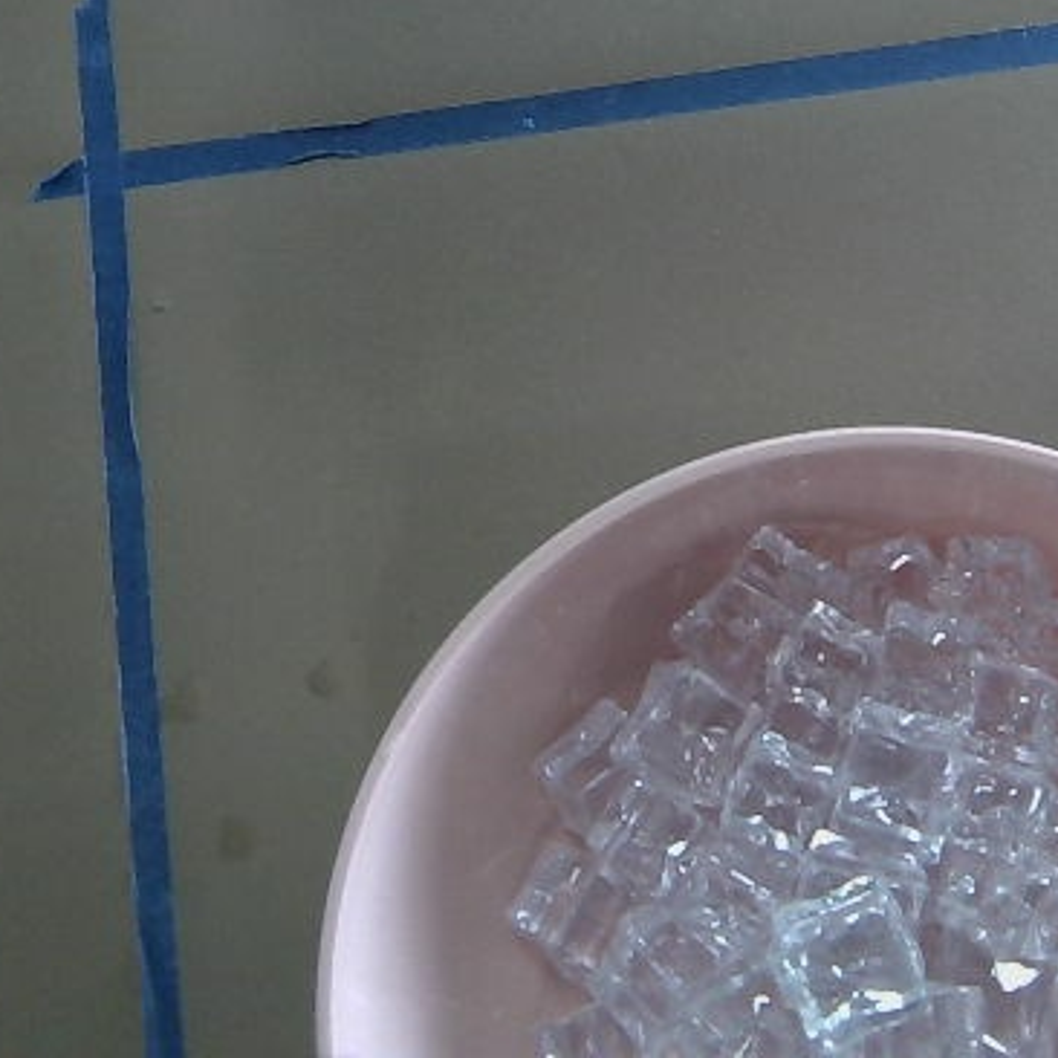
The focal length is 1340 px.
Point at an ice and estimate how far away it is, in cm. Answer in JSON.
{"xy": [845, 958], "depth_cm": 27.8}
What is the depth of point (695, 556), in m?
0.28
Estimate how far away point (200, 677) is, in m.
0.34
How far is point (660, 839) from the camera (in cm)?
29.0
